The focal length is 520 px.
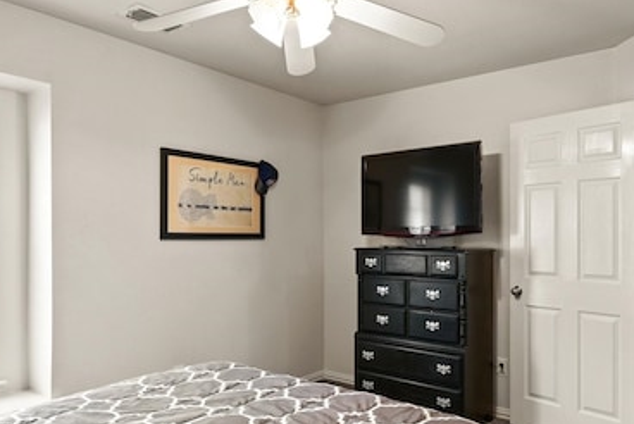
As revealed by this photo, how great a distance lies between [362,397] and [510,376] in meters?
1.84

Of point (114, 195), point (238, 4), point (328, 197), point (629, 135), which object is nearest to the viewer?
point (238, 4)

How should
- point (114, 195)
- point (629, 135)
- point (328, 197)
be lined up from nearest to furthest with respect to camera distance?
1. point (629, 135)
2. point (114, 195)
3. point (328, 197)

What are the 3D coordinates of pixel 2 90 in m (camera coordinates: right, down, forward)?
(-1.67, -0.65, 3.08)

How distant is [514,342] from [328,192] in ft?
6.77

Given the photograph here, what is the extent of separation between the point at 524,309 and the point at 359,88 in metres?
2.12

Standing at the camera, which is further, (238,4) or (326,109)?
(326,109)

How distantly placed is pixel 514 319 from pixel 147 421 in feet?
8.14

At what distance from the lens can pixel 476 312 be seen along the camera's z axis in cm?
333

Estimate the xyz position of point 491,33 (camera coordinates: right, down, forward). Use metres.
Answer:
(1.03, -1.04, 2.95)

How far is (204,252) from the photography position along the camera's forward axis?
370 cm

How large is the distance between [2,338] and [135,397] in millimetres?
1364

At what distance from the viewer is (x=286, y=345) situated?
4.23m

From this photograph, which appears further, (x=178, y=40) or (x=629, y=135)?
(x=178, y=40)

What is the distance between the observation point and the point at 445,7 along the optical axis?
265 centimetres

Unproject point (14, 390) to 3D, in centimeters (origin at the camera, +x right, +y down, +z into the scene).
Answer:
(-164, 99, 305)

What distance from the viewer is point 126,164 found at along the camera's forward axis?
332 cm

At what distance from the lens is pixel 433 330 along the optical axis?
3351mm

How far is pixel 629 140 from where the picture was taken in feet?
9.03

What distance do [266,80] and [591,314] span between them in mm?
2809

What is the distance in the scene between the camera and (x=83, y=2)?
2.82 m

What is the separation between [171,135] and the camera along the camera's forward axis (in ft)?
11.6

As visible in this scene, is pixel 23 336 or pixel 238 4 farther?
pixel 23 336
